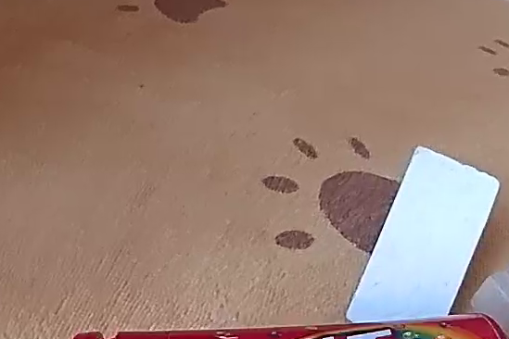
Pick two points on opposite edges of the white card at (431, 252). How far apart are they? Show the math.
Real span ≈ 2.9 cm
Opposite edges: (381, 231), (466, 267)
Apparent span = √((466 − 381)² + (267 − 231)²) = 92 px
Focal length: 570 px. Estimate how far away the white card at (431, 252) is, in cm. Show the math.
Distance = focal length × real span / apparent span = 570 × 2.9 / 92 = 18.0 cm
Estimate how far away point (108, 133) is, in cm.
21.5
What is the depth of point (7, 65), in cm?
23.7
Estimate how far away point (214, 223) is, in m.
0.19
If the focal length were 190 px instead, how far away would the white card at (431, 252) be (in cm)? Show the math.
Distance = focal length × real span / apparent span = 190 × 2.9 / 92 = 6.0 cm
